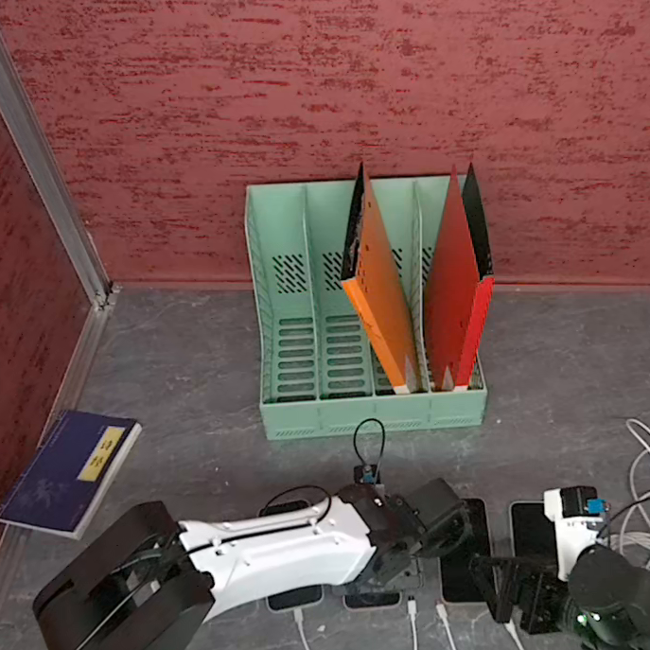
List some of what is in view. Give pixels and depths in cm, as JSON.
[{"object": "orange folder", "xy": [370, 279], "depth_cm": 85.8}, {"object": "green plastic file organizer", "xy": [320, 373], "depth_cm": 111.3}]
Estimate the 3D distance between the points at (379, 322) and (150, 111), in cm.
47.8
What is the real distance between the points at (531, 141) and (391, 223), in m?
0.245
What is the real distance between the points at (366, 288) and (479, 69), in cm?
36.0
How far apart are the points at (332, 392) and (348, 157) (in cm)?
36.5
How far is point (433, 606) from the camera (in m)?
0.872
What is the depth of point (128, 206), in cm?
113.8
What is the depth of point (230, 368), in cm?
111.8
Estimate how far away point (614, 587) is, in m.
0.565
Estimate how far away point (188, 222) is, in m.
1.165
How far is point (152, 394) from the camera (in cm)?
108.8
